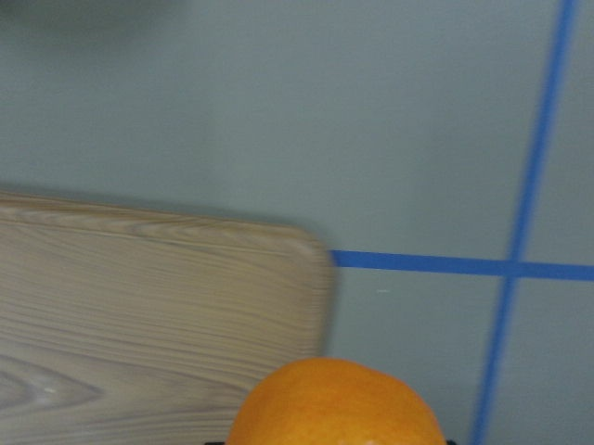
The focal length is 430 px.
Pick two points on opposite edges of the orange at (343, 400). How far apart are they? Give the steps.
Physical span ≈ 5.6 cm
Opposite edges: (245, 400), (423, 400)
Span in the image = 423 - 245 = 178 px
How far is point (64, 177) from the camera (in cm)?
23.9
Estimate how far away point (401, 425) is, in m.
0.118
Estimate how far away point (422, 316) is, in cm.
26.6
